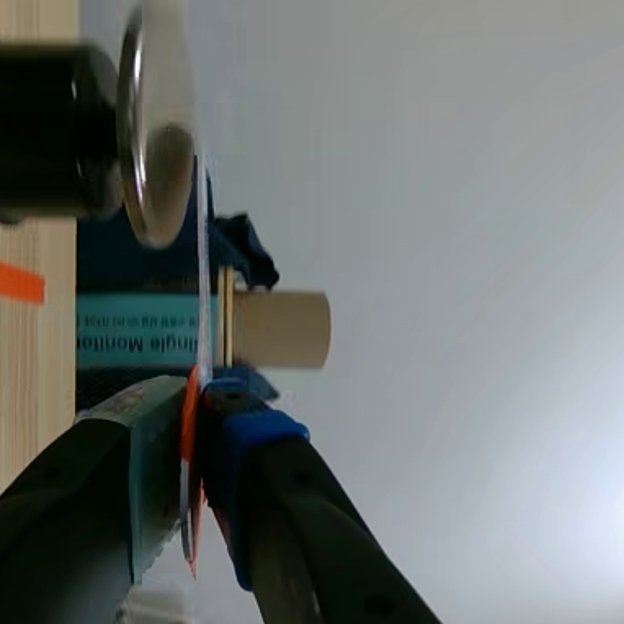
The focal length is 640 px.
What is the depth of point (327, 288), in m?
1.189
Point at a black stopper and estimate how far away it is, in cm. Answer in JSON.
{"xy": [35, 105], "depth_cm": 12.3}
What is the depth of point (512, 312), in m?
1.188
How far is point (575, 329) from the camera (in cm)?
119.8
